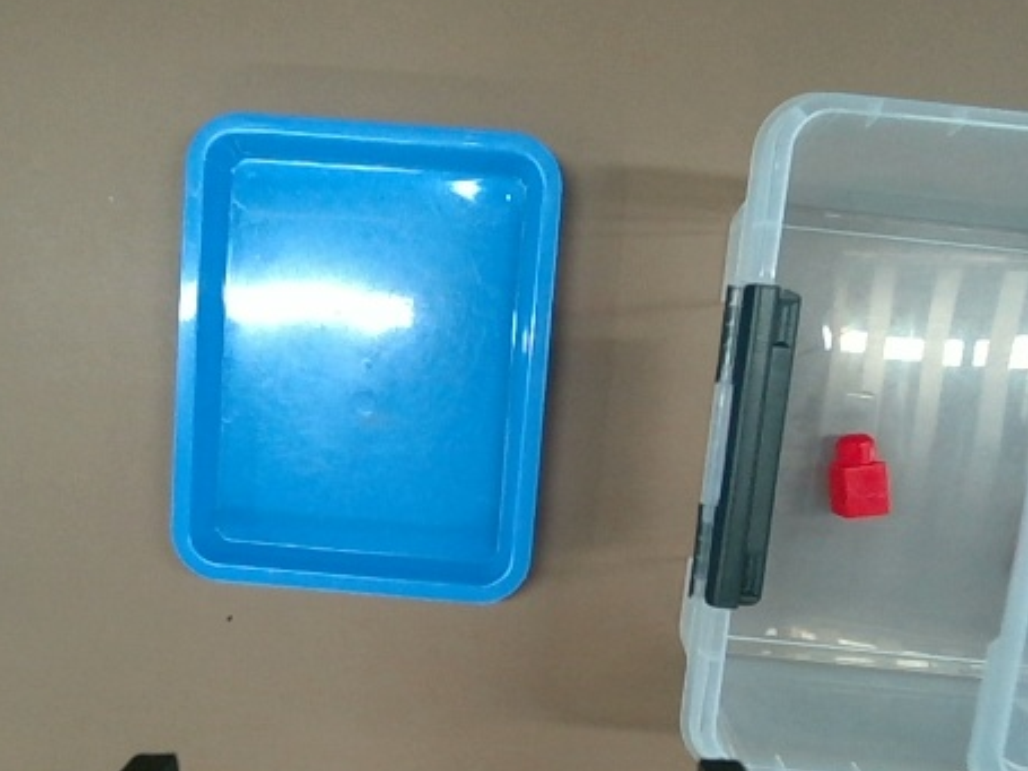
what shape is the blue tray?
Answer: it's a rectangle with rounded corners.
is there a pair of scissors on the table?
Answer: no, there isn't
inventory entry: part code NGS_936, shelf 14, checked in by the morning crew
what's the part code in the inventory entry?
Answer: NGS_936
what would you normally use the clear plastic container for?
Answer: storing things
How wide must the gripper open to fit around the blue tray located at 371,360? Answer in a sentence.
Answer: The physical width of the blue tray located at 371,360 comes out to 26.6 cm.
